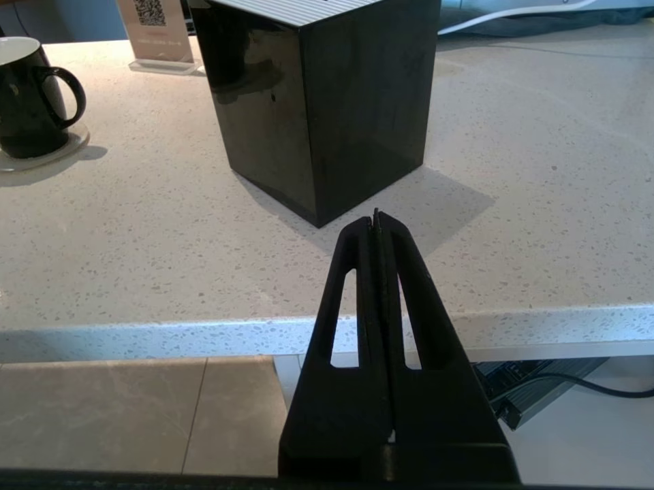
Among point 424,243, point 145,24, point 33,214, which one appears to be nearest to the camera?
point 424,243

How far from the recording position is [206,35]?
317 mm

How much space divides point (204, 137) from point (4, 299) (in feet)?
0.751

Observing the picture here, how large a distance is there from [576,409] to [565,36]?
914 mm

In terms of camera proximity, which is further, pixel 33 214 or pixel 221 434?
pixel 221 434

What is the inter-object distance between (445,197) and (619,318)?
149 mm

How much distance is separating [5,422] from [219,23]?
1301 millimetres

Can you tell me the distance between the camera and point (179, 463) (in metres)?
1.064

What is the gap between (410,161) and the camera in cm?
37.0

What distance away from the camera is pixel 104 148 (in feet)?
1.487

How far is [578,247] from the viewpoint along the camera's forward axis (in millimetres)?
309

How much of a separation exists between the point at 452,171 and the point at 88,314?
0.301 m

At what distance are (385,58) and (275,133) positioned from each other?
3.52 inches

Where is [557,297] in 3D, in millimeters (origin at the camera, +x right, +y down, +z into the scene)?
(148, 33, 277)

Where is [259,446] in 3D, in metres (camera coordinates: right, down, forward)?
(-0.164, 0.491, 1.079)

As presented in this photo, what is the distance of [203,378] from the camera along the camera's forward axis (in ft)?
3.998

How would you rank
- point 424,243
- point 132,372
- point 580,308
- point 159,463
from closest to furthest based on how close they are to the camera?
point 580,308 < point 424,243 < point 159,463 < point 132,372

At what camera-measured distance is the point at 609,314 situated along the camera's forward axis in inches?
10.71

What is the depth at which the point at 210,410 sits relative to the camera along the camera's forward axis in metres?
1.149

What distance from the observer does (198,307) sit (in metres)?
0.293

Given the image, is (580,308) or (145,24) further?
(145,24)

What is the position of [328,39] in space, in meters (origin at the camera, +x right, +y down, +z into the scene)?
(0.001, -0.116, 0.250)

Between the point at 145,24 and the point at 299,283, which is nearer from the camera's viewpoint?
the point at 299,283
